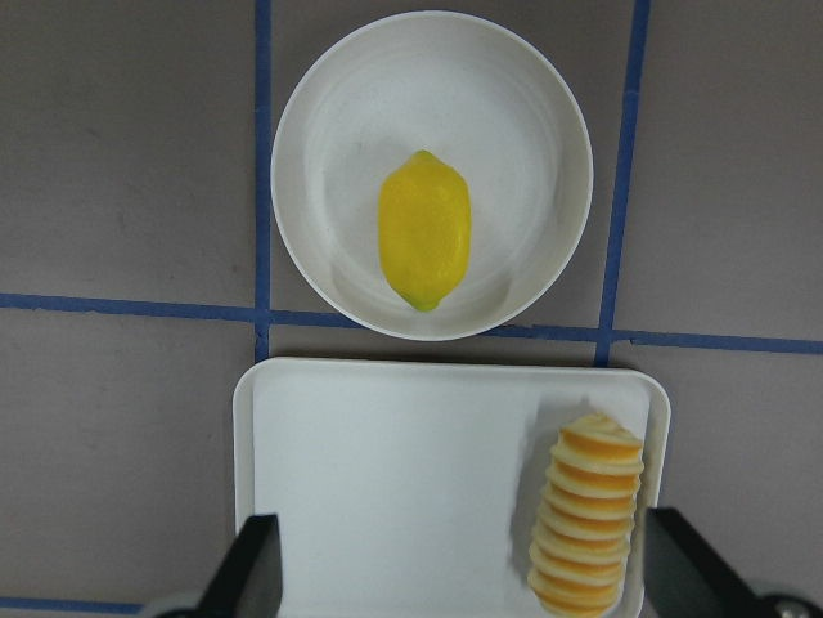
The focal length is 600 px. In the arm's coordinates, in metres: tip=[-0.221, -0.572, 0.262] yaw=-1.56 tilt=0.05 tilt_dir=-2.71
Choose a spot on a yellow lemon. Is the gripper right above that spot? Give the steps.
Yellow lemon: at (425, 211)
Going straight down, the gripper lands at: (425, 341)
Offset right in the image ~ 0.000 m
Offset up in the image ~ 0.082 m
Image right, in the arm's axes = (cos(yaw), sin(yaw)) = (cos(-1.56), sin(-1.56)) = (0.011, -1.000)
Image up, in the arm's axes = (-sin(yaw), cos(yaw)) = (1.000, 0.011)
Move = offset right * image right + offset up * image up = 0.000 * (0.011, -1.000) + 0.082 * (1.000, 0.011) = (0.082, 0.001) m
New position = tip + move = (-0.221, -0.572) + (0.082, 0.001) = (-0.139, -0.571) m
Distance to move = sqrt(0.082**2 + 0.001**2) = 0.082 m
Lined up (within 0.02 m)? 0.082 >= 0.02, so no
